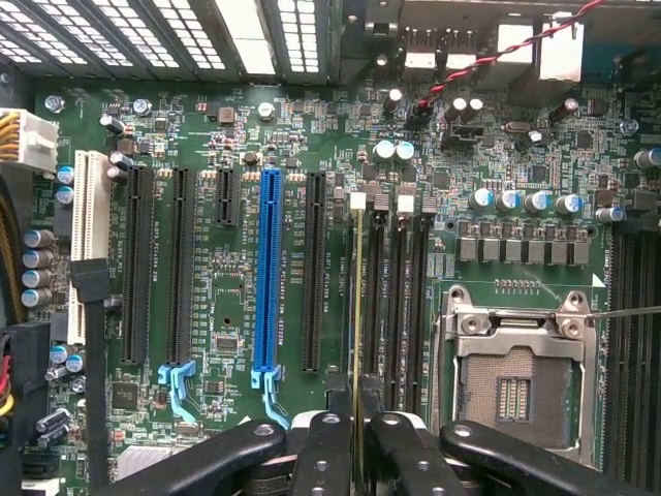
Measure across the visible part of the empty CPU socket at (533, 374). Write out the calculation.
Real size ≈ 6.8 cm
Opposite edges: (454, 371), (596, 378)
Apparent size = √((596 - 454)² + (378 - 371)²) = 142 px
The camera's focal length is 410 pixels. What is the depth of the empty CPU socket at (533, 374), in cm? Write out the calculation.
Depth = focal length × real size / apparent size = 410 × 6.8 / 142 = 19.6 cm
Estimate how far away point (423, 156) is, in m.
0.192
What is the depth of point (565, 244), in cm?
18.5
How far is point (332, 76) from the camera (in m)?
0.184
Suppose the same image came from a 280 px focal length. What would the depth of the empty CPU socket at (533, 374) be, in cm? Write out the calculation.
Depth = focal length × real size / apparent size = 280 × 6.8 / 142 = 13.4 cm
